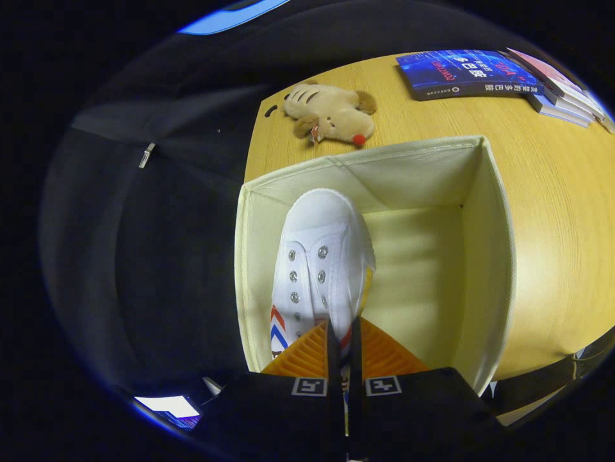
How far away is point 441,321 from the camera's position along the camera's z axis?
0.220 metres

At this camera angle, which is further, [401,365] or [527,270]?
[527,270]

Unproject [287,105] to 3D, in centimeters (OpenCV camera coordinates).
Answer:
(-6.3, -32.8, 40.3)

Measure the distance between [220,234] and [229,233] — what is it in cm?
3.7

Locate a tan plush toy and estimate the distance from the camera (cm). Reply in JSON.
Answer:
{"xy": [332, 115], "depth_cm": 30.8}

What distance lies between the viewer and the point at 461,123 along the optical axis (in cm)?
22.6

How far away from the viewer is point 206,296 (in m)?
0.656

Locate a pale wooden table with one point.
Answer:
[546, 192]

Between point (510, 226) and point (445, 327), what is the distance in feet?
0.733

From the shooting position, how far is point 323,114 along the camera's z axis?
0.317 metres

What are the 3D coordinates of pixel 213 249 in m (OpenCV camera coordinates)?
(-0.345, 0.073, 0.706)

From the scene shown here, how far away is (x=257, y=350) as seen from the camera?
200 millimetres

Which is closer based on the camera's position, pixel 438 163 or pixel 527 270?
pixel 438 163

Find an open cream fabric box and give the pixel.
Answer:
(488, 256)

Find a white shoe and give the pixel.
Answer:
(321,256)

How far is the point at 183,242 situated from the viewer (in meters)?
0.638

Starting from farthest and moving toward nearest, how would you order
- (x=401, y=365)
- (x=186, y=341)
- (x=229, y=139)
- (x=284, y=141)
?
(x=229, y=139)
(x=186, y=341)
(x=284, y=141)
(x=401, y=365)

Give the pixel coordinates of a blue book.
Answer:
(465, 74)

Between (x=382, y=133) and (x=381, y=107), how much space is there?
0.076m

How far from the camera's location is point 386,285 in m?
0.281

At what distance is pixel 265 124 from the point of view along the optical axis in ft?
1.753

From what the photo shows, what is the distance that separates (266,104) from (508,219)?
0.727 metres
